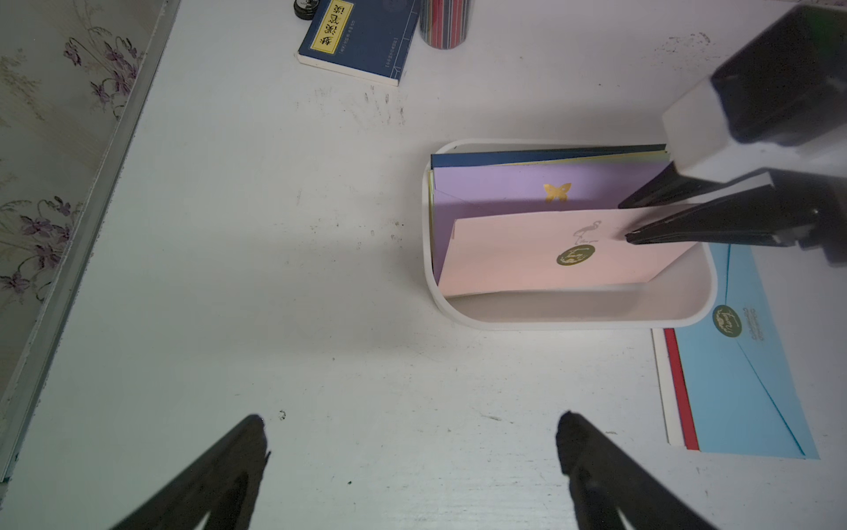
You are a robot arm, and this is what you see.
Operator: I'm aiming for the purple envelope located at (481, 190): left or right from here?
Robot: The answer is right.
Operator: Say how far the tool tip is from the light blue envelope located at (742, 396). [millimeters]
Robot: Looks like 363 mm.
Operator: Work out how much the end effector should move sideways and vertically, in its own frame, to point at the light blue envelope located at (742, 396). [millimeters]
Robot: It's 305 mm to the right and 144 mm down.
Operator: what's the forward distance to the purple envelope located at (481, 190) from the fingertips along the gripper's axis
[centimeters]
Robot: Roughly 18 cm ahead of the tips.
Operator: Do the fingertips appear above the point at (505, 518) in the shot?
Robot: Yes.
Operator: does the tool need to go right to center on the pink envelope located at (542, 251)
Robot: yes
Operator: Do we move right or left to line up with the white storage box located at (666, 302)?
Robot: Should be right.
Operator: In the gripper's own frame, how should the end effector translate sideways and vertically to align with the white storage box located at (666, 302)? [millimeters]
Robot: The alignment correction needed for the white storage box located at (666, 302) in the end effector's frame is 228 mm to the right and 67 mm down.
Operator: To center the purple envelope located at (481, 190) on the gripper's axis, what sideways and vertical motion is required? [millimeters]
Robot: To line the gripper up with the purple envelope located at (481, 190) in its own frame, it should move 51 mm to the right and 27 mm up.
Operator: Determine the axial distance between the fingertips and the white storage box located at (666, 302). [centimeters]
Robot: That'd be 16 cm.
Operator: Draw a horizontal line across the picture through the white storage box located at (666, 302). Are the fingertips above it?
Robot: No.
